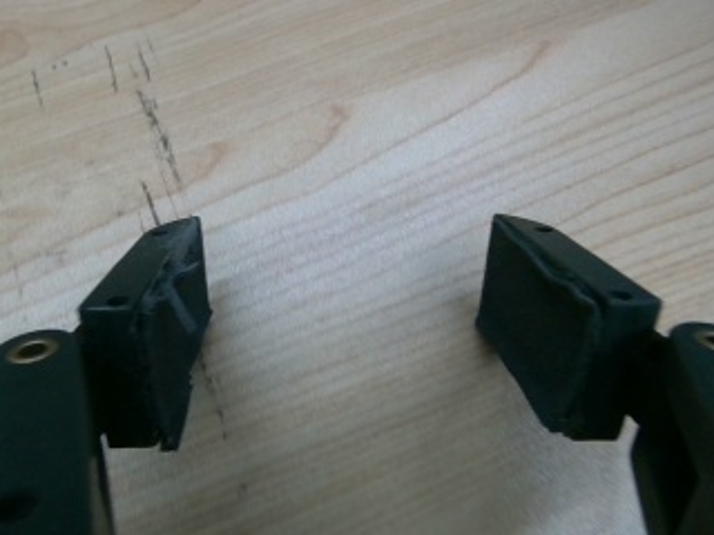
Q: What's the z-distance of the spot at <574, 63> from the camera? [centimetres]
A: 15.0 cm.
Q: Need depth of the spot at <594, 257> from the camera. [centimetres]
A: Approximately 8.2 cm.
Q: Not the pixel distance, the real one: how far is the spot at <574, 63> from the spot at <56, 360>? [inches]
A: Estimated: 6.1 in.
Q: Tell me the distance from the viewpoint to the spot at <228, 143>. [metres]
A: Maybe 0.128 m.
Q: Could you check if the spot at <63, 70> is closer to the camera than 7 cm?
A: Nope.
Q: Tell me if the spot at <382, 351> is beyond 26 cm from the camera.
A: Nope.
